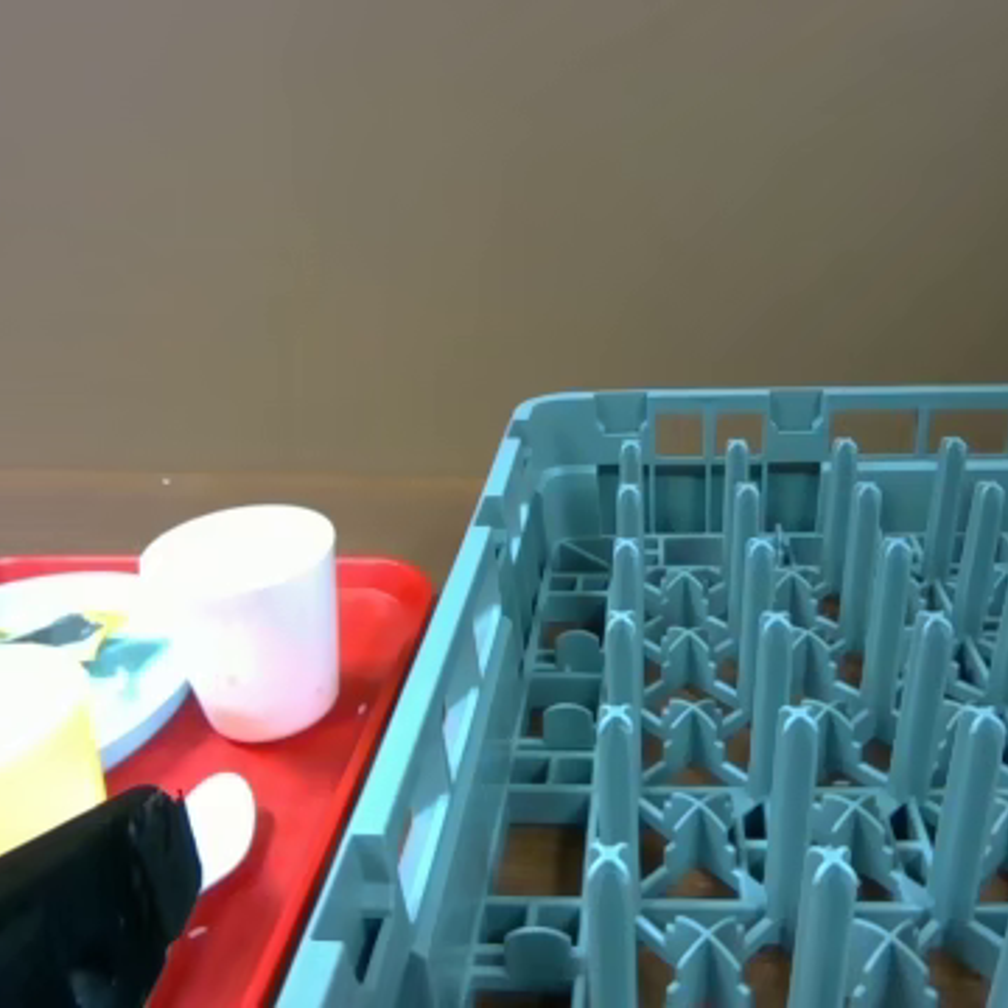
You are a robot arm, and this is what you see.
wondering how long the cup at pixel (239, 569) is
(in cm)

9.7 cm.

